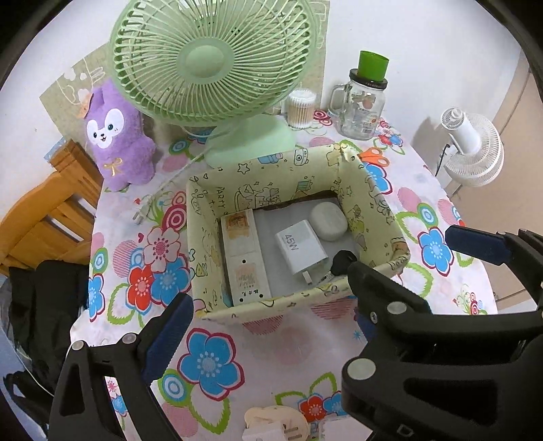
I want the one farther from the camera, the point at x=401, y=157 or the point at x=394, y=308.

the point at x=401, y=157

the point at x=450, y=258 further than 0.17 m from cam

yes

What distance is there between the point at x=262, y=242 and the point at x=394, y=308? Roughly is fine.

0.22 m

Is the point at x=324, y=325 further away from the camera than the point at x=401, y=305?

yes

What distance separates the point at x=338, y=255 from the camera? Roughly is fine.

0.26 m

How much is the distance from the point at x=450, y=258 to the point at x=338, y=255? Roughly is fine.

0.21 m

